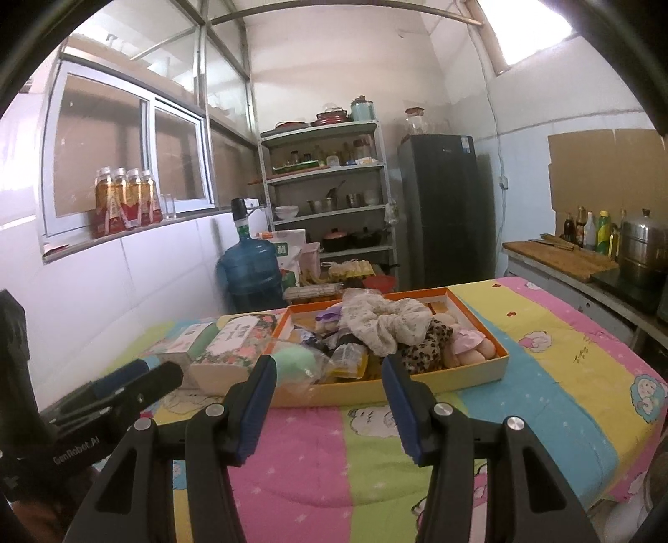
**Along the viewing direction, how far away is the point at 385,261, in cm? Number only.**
223

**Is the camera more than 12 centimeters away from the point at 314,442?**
yes

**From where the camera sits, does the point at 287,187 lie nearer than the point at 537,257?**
no

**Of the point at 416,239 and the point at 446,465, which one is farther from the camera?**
point at 416,239

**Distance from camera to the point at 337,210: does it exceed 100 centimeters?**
yes

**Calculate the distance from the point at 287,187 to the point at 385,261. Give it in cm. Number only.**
112

